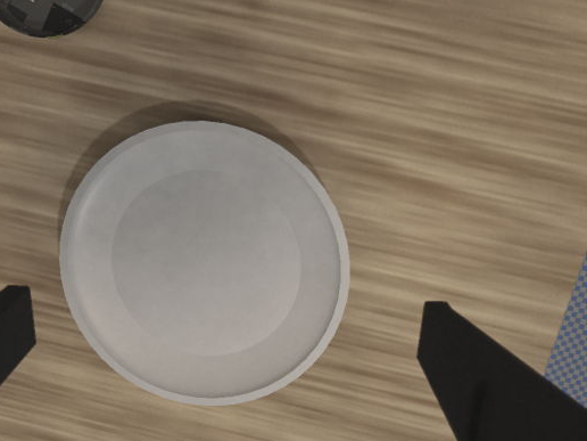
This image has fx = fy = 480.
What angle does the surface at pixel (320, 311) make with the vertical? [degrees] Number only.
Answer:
67
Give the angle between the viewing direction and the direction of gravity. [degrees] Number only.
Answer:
12
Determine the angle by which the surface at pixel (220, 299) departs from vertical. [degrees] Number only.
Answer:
90
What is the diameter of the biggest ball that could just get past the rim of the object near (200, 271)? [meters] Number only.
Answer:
0.14
